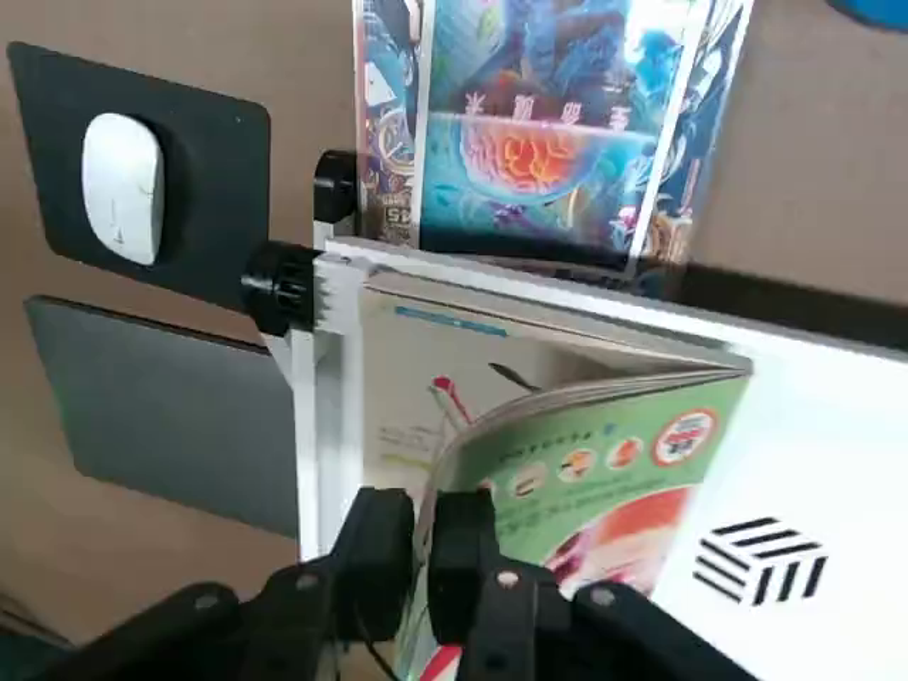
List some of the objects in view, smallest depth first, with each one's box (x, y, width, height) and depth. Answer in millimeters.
blue illustrated book: [356, 0, 396, 297]; 306 mm
black mouse pad: [7, 43, 263, 268]; 383 mm
white computer mouse: [82, 114, 83, 151]; 383 mm

